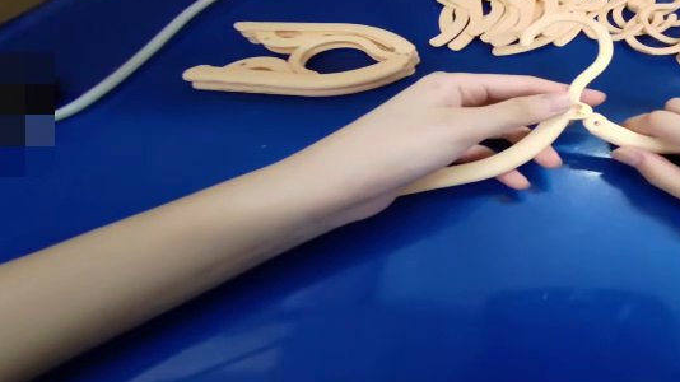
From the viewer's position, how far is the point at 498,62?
0.26 m

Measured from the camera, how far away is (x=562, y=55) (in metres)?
0.24

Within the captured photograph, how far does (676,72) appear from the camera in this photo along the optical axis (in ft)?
0.73

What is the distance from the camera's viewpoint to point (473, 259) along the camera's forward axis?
0.21m

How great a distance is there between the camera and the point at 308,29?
0.31 m

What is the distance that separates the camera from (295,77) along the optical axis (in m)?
0.29

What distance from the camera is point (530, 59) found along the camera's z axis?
0.827ft

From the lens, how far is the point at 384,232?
0.758 feet
